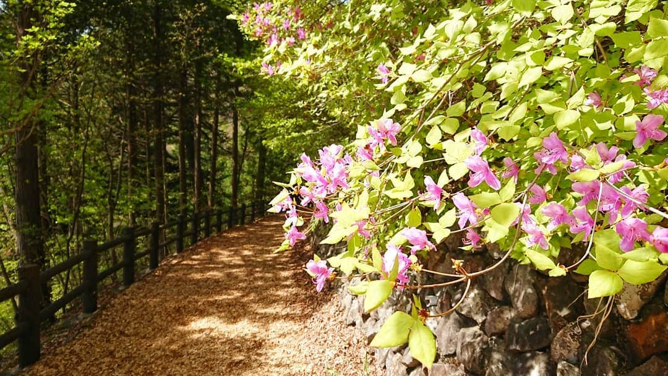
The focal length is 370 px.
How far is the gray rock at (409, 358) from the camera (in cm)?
385.4
